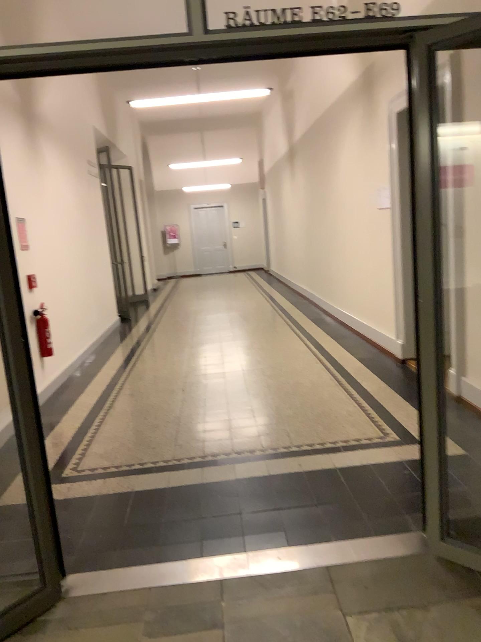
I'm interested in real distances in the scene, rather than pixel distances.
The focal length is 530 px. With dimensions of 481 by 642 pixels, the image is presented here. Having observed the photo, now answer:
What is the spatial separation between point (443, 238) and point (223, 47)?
8.27 feet

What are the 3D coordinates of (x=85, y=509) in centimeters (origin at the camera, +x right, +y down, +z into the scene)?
(-86, 108, 296)

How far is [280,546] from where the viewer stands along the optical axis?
2.44 metres

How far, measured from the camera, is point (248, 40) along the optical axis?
2006 millimetres

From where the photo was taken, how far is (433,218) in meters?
2.10

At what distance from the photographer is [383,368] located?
496cm

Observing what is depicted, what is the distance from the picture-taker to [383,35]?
205 cm

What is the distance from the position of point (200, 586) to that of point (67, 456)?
5.71ft

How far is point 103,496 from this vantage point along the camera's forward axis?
3.08 m

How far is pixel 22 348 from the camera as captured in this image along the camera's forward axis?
2.07 metres

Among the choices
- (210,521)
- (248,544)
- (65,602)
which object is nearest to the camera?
(65,602)

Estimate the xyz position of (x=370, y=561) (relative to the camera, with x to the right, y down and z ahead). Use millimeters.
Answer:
(566, 1067, 2297)

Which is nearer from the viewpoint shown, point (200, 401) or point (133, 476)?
point (133, 476)

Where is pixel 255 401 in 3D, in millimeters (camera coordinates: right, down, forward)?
(136, 733, 4480)

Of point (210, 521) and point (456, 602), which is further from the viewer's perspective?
point (210, 521)

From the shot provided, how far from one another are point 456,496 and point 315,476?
0.87 metres

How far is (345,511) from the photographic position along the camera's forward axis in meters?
2.70

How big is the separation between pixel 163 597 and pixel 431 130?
212 centimetres

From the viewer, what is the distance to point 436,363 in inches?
85.0

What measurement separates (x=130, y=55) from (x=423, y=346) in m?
1.60

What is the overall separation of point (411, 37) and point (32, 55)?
4.70 feet

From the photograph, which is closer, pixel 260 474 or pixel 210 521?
pixel 210 521

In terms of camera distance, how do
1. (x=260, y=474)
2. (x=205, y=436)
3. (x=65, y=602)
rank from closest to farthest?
(x=65, y=602)
(x=260, y=474)
(x=205, y=436)
